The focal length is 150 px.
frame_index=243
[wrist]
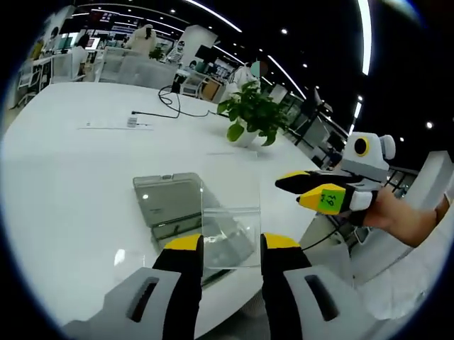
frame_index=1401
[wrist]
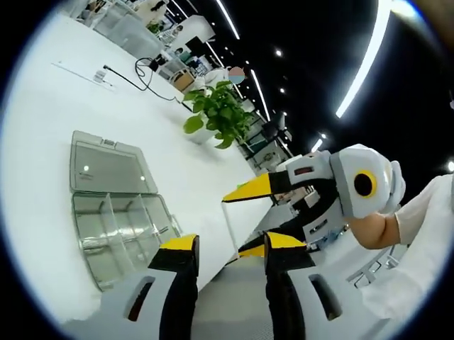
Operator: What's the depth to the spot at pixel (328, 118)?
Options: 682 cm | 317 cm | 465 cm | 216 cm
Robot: 317 cm
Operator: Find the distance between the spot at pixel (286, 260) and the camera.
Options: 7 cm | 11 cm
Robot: 7 cm
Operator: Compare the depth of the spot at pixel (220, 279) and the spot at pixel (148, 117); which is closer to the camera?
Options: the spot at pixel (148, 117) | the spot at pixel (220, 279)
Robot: the spot at pixel (220, 279)
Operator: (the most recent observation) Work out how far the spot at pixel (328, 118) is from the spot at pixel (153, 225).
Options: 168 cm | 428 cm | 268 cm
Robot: 428 cm
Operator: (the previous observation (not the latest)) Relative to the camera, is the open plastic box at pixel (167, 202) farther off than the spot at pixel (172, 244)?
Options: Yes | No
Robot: Yes
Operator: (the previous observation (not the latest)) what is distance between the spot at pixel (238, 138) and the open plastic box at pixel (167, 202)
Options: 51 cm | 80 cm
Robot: 51 cm
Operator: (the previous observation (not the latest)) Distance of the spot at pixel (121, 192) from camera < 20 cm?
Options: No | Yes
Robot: No
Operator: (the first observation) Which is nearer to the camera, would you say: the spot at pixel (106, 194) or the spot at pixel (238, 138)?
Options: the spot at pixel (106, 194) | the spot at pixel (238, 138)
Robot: the spot at pixel (106, 194)
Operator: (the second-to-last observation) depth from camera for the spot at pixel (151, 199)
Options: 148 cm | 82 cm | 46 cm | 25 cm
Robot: 25 cm
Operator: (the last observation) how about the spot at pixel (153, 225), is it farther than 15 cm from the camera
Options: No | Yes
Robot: Yes
